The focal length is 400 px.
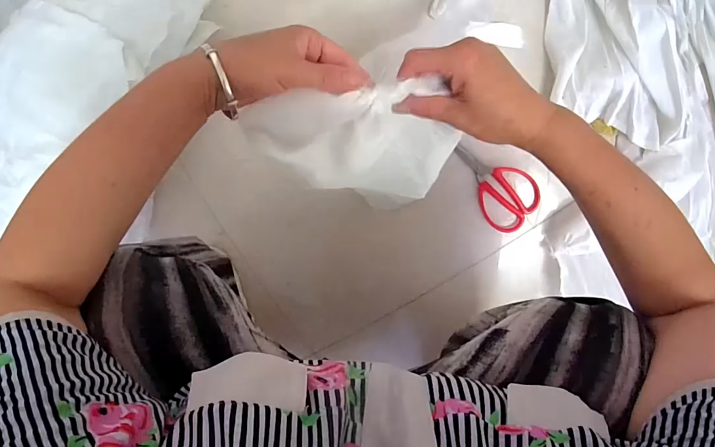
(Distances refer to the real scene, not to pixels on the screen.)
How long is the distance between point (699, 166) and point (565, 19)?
373mm

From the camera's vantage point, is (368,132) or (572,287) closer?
(368,132)

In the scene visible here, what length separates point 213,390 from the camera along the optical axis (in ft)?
0.732

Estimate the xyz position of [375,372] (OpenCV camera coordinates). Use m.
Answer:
(0.014, 0.108, 0.278)

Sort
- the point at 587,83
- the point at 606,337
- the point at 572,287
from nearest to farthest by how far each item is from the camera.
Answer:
the point at 606,337, the point at 587,83, the point at 572,287

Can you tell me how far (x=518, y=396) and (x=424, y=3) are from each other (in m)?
0.556

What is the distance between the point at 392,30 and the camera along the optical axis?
563mm

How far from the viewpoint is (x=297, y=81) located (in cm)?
28.0

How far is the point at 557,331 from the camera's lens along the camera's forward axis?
282mm

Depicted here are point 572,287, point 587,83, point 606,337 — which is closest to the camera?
point 606,337

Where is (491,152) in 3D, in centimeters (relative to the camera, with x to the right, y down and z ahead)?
(20.9, -11.1, 59.7)

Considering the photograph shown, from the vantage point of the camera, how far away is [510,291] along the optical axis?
0.642 m

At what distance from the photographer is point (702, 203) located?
1.834ft

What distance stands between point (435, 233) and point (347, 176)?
1.048 feet

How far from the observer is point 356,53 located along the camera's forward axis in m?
0.575

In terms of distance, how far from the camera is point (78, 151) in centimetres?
23.9

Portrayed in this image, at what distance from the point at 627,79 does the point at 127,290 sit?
0.714m

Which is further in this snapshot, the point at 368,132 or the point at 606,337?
the point at 368,132

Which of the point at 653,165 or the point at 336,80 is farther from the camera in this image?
the point at 653,165

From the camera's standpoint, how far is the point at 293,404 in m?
0.231

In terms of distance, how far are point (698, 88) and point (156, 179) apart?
85.2cm

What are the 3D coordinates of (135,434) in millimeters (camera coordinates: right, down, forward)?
(-119, 114, 169)

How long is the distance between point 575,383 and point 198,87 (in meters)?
0.345
